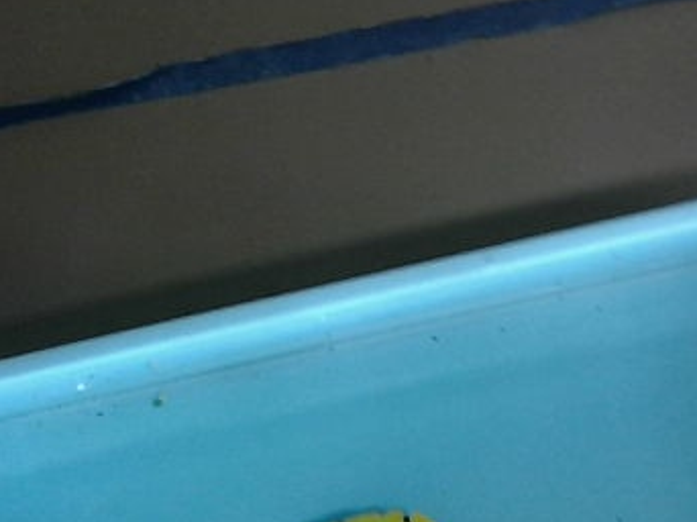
- Give me the direct distance from the surface at (208, 508) to the surface at (614, 166). I need it in centimeters.
- 15.3 centimetres
- Estimate how far the surface at (60, 107) lies from the surface at (9, 84) in the physical scene. I need it in centimeters.
- 1.7 centimetres
- Please verify whether the lens is less than 60 centimetres from the surface at (196, 166).
- yes
- distance camera the surface at (168, 147)
I need it in centimeters.
- 28.0 centimetres
- Estimate the distance between the camera and the surface at (9, 84). I need it in centimeters.
- 28.4 centimetres
- Are the camera and the surface at (60, 107) separated by more than 40 centimetres?
- no
- Using depth, how far is the surface at (196, 166) from the surface at (33, 125)? I need it in centimeters.
- 5.0 centimetres
